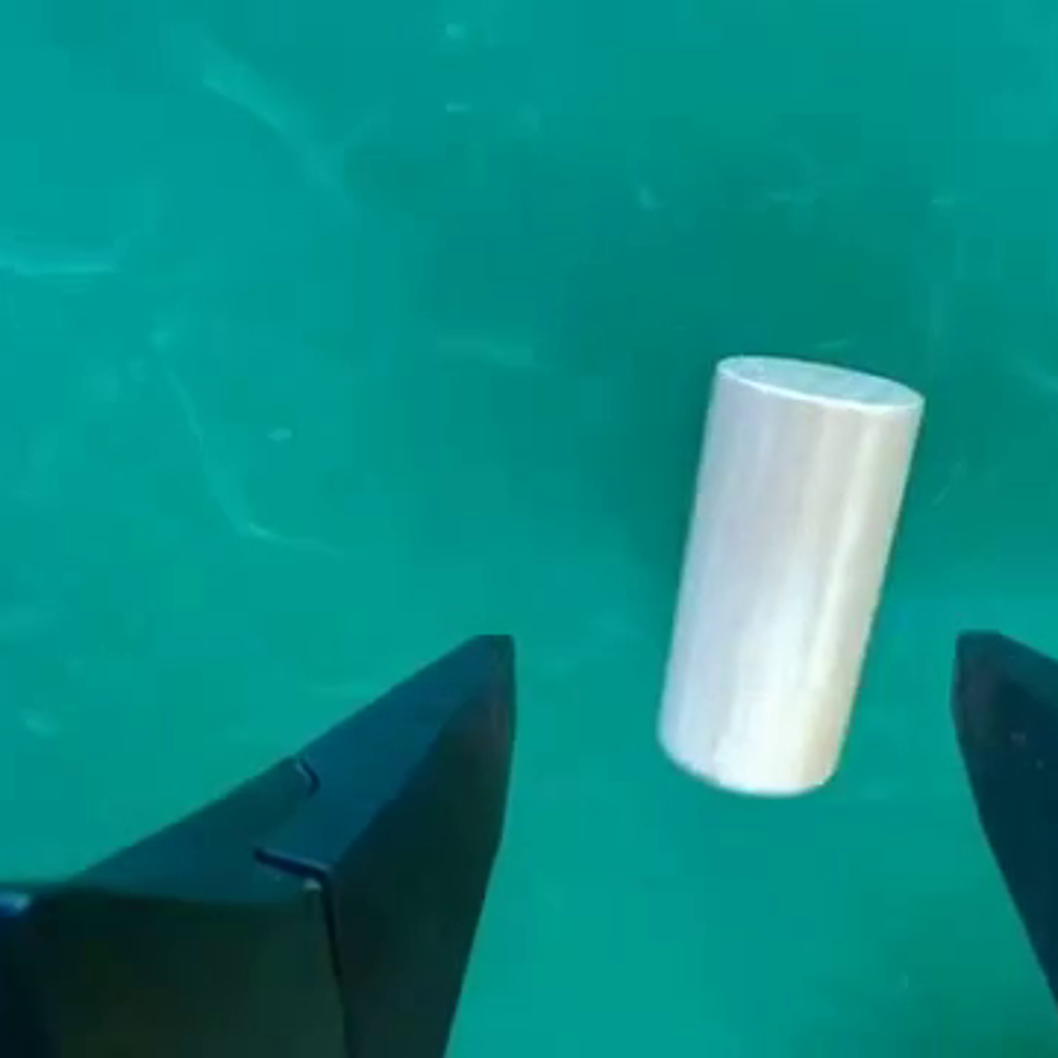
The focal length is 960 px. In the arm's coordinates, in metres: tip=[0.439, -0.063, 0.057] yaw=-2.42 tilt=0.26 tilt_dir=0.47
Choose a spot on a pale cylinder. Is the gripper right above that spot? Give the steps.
Pale cylinder: pixel (789, 574)
Spot straight below the gripper: (789, 603)
Gap right in the picture ≈ 0.000 m
Gap up in the picture ≈ 0.004 m
Picture right, in the arm's axes = (cos(yaw), sin(yaw)) = (cos(-2.42), sin(-2.42)) = (-0.751, -0.661)
Picture up, in the arm's axes = (-sin(yaw), cos(yaw)) = (0.661, -0.751)
Move = gap right × picture right + gap up × picture up = 0.000 × (-0.751, -0.661) + 0.004 × (0.661, -0.751) = (0.003, -0.003) m
Goal = tip + move = (0.439, -0.063) + (0.003, -0.003) = (0.442, -0.066) m
Length of the move = √(0.003² + (-0.003)²) = 0.004 m
Lined up (within 0.02 m)? 0.004 < 0.02, so yes
